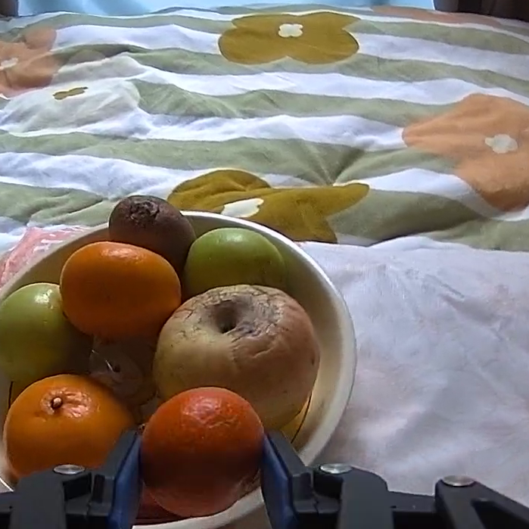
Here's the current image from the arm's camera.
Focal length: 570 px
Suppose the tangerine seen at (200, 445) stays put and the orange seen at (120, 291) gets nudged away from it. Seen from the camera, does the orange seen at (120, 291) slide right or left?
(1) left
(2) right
1
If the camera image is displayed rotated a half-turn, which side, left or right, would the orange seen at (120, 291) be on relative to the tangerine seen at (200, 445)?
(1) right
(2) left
1
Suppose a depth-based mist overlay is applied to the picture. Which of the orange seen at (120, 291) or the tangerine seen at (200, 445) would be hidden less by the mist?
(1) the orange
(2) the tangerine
2
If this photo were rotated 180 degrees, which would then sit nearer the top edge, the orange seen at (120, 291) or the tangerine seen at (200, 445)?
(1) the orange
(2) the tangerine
2
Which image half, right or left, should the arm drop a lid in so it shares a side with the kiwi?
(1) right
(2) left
2
